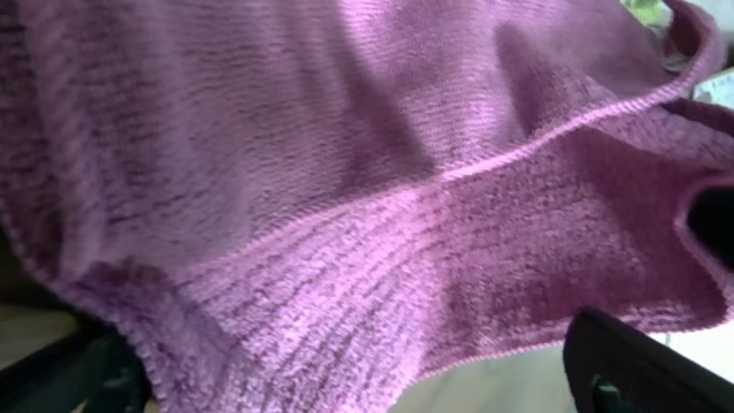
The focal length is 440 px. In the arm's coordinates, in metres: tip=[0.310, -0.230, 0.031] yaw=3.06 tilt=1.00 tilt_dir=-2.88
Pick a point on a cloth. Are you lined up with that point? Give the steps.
Cloth: pixel (257, 179)
Where the gripper would land if it went straight down: (259, 292)
Offset right in the picture ≈ 0.001 m
Offset up in the picture ≈ 0.029 m
Picture right, in the arm's axes = (cos(yaw), sin(yaw)) = (cos(3.06), sin(3.06)) = (-0.997, 0.082)
Picture up, in the arm's axes = (-sin(yaw), cos(yaw)) = (-0.082, -0.997)
Move = offset right · picture right + offset up · picture up = 0.001 · (-0.997, 0.082) + 0.029 · (-0.082, -0.997) = (-0.003, -0.029) m
New position = tip + move = (0.310, -0.230) + (-0.003, -0.029) = (0.307, -0.259) m
Length of the move = √((-0.003)² + (-0.029)²) = 0.029 m
Lined up (within 0.02 m)? 0.029 ≥ 0.02, so no
